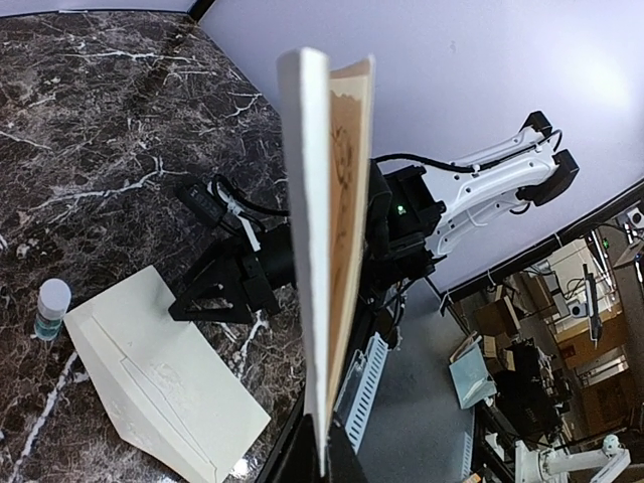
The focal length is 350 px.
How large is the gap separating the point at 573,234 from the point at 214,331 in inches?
31.64

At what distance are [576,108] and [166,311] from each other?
836mm

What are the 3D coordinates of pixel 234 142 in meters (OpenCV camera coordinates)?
(-0.135, -0.173, 0.569)

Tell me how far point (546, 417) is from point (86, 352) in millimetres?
4138

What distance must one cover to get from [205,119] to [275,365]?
405 mm

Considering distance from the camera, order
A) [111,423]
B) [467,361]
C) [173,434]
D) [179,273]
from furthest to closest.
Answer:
[467,361]
[179,273]
[173,434]
[111,423]

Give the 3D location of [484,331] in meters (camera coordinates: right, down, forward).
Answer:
(1.854, 0.960, 3.351)

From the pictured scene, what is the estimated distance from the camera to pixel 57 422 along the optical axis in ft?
0.667

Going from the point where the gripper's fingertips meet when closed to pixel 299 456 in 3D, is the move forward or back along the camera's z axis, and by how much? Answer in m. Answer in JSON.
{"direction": "back", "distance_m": 0.024}

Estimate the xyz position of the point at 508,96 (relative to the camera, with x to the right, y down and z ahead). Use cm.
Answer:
(41.5, -31.2, 60.8)

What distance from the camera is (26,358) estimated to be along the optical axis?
0.685 ft

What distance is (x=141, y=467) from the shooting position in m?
0.235

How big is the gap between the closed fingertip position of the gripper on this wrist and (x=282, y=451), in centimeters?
31.7

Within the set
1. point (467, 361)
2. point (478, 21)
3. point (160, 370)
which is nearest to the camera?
point (160, 370)

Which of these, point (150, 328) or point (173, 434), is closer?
point (173, 434)

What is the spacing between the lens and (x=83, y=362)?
247 millimetres

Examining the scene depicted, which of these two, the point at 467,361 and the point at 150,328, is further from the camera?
the point at 467,361

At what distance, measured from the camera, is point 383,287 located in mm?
659

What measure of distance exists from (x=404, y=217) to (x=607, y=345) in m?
5.799

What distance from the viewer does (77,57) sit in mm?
382

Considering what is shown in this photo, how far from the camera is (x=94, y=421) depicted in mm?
228

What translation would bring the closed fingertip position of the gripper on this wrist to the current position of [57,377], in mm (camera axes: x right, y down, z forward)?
(-220, 61, 130)

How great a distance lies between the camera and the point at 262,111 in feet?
2.266

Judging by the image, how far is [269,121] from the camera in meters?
0.689

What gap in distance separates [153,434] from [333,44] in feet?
2.560

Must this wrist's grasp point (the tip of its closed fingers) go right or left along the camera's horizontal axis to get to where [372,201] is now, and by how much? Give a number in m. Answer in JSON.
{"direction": "right", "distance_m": 0.045}

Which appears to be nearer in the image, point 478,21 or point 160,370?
point 160,370
